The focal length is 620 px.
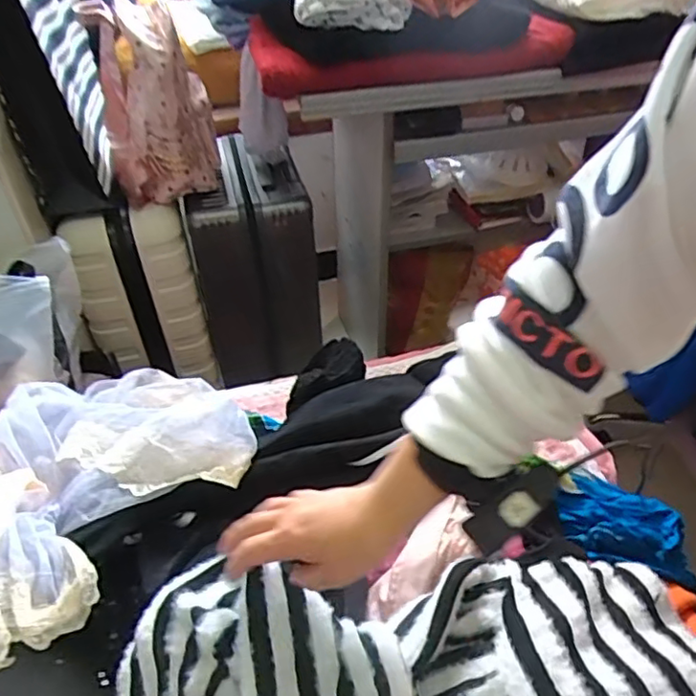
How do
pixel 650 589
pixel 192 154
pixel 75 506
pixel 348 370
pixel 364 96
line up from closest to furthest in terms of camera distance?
pixel 650 589, pixel 75 506, pixel 348 370, pixel 364 96, pixel 192 154

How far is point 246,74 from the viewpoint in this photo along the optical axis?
1.10 meters

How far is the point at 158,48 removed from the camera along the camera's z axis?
102.7 cm

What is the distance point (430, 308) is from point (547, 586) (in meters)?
1.05

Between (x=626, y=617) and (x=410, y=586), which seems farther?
(x=410, y=586)

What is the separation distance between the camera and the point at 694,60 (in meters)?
0.25

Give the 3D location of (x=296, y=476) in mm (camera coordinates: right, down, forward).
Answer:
(-49, 123, 589)

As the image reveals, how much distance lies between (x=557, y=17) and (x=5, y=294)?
92.7 cm

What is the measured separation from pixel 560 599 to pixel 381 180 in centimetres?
91.0

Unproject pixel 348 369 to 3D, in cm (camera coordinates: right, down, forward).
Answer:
(0.2, 2.6, 74.9)

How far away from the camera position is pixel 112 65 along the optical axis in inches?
45.57

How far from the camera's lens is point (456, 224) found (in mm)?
1359

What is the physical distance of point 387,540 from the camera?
38.9 cm

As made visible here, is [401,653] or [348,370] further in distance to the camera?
[348,370]

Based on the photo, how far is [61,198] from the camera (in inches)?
43.31

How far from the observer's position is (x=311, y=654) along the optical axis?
0.43 meters

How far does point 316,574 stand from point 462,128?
87.6 centimetres

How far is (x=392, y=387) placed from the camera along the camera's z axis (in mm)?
653

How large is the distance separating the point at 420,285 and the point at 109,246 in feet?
2.17

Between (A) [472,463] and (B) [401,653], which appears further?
(B) [401,653]

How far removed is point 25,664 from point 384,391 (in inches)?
15.32

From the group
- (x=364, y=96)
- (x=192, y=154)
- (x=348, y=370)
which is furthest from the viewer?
(x=192, y=154)

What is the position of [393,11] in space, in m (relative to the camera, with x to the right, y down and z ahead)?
(0.067, -0.485, 0.924)
